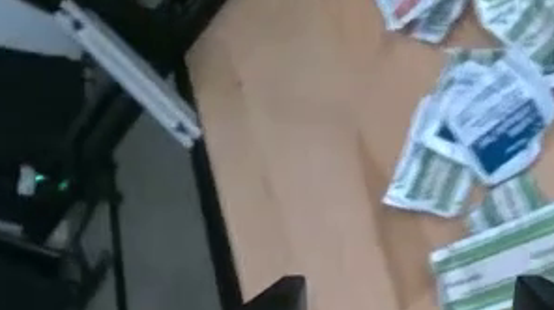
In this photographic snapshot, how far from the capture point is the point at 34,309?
2.768 metres

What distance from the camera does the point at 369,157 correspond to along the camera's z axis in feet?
1.122

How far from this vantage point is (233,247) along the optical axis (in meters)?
0.418

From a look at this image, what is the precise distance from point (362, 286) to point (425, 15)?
157mm

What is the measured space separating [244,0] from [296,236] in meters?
0.244

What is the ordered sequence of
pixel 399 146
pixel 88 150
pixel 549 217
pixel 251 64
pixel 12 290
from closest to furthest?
pixel 549 217
pixel 399 146
pixel 251 64
pixel 88 150
pixel 12 290

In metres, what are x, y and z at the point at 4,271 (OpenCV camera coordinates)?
(-1.115, 0.490, 2.645)

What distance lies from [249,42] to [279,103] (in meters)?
0.087

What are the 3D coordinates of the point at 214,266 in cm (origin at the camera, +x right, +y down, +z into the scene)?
(-4.2, 7.8, 42.9)

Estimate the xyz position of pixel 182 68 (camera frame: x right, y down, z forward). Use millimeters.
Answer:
(-84, -79, 578)

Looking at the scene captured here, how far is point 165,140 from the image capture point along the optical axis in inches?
21.90

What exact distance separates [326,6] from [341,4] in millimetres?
16

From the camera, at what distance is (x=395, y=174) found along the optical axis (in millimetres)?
311

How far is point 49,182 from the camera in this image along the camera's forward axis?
69.0 centimetres

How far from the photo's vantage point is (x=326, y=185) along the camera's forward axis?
1.188 ft

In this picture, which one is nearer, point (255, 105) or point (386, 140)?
point (386, 140)

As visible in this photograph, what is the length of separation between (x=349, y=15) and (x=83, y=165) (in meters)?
0.375

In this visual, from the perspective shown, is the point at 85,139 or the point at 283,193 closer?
the point at 283,193

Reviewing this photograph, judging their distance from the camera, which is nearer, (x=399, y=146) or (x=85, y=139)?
(x=399, y=146)

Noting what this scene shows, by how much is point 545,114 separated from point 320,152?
0.504 feet

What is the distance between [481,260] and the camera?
25.6 centimetres

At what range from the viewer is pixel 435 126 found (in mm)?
302

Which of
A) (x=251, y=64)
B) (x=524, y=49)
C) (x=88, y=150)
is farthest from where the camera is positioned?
(x=88, y=150)
